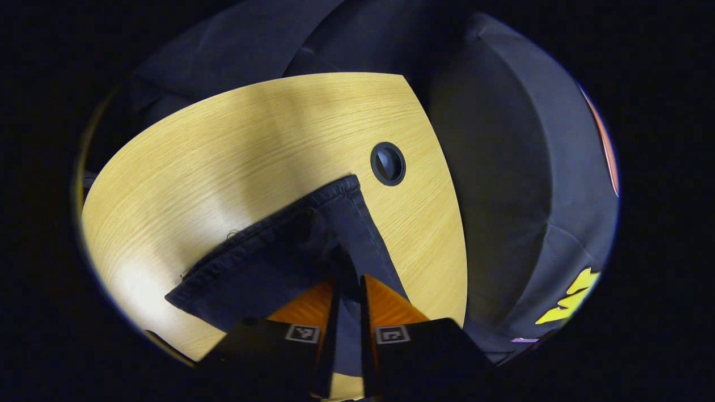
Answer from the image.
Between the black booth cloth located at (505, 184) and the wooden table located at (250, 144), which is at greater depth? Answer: the black booth cloth
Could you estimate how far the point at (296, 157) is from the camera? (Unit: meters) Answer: 0.13 m
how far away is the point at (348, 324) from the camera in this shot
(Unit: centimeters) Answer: 14 cm
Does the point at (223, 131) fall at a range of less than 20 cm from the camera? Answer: yes
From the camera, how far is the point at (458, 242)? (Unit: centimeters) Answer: 30 cm
